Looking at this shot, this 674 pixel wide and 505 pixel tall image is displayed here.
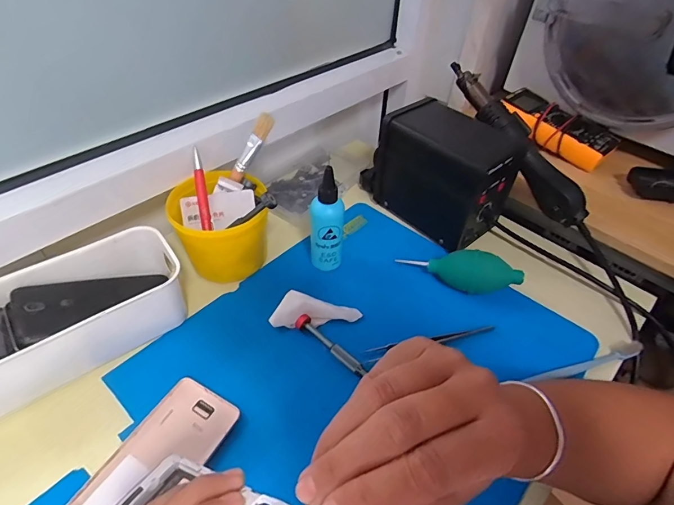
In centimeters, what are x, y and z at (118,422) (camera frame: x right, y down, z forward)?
(-19.6, 15.3, 36.5)

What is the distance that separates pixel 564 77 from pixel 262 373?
1.973 ft

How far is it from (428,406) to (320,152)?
1.757 ft

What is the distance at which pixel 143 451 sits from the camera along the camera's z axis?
0.348m

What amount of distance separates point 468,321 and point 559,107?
1.386ft

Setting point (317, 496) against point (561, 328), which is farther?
point (561, 328)

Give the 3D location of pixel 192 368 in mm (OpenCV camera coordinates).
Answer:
(-142, 114, 401)

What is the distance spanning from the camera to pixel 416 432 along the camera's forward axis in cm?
16.7

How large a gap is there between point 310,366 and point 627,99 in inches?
22.33

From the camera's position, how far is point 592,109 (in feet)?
1.997

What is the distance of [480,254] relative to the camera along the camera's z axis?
18.61 inches

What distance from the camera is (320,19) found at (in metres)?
0.757

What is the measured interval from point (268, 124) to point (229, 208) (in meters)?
0.107

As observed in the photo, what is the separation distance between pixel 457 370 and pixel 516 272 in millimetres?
298

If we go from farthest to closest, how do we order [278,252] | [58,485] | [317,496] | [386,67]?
[386,67]
[278,252]
[58,485]
[317,496]

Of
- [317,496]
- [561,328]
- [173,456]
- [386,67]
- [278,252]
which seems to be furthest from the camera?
[386,67]

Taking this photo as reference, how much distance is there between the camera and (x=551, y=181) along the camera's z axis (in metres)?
0.500

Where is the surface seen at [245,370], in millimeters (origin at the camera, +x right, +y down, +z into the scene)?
(-90, 116, 399)

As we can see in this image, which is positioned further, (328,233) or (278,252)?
(278,252)

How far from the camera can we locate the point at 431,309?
1.544 feet

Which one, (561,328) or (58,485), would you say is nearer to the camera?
(58,485)

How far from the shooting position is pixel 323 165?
25.84 inches

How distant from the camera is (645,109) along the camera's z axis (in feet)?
1.880
